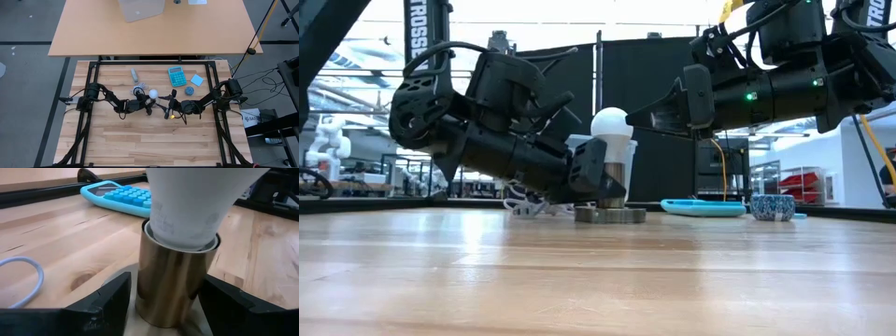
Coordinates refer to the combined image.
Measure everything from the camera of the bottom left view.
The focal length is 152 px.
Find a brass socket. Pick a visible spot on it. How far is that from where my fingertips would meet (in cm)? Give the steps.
Where the fingertips would meet: at (164, 280), depth ~ 11.0 cm
Brass socket: at (175, 285), depth ~ 8.2 cm
Ahead = object depth - fingertip depth = 8.2 - 11.0 = -2.8 cm
Right of the fingertips ~ 0.3 cm
Down from the fingertips ~ -0.2 cm
Total distance = sqrt(ahead**2 + right**2 + down**2) = sqrt((-2.8)**2 + 0.3**2 + (-0.2)**2) = 2.8 cm
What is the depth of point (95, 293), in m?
0.070
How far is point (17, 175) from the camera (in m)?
0.367
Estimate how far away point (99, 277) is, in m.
0.147
